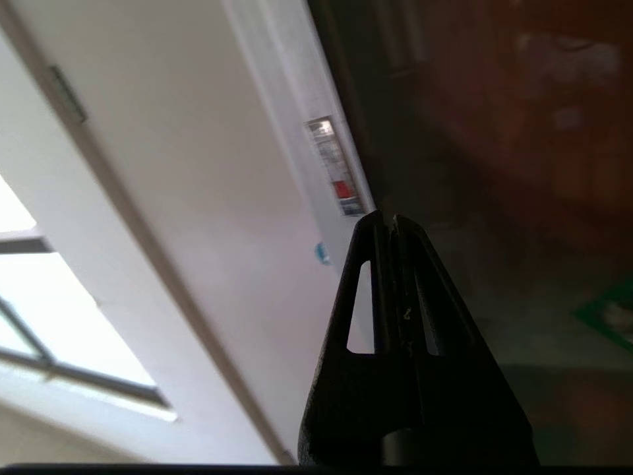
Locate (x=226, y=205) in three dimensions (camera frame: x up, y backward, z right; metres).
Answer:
(0.064, -0.868, -0.178)

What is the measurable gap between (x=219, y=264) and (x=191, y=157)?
0.877 ft

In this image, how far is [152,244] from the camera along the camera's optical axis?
109.2 centimetres

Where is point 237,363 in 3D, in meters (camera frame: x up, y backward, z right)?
(-0.358, -1.236, -0.223)

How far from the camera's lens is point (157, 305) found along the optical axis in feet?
4.00

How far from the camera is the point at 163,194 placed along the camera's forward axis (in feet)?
3.21

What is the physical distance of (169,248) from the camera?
1094mm

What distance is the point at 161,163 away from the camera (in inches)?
36.04

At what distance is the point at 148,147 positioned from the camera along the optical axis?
0.91m

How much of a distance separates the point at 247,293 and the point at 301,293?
176mm

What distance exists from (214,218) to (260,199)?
0.537ft

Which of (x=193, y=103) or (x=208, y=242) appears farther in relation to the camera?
(x=208, y=242)

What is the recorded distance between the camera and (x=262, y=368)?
1156mm

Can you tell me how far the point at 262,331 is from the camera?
1062 mm

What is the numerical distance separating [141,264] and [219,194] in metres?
0.42

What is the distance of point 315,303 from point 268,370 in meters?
0.38

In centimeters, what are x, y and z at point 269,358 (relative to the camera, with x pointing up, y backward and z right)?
(-31.0, -110.5, -11.9)

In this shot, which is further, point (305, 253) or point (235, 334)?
point (235, 334)

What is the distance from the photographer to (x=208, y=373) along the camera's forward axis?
1.29 meters

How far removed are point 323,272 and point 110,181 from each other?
570 mm
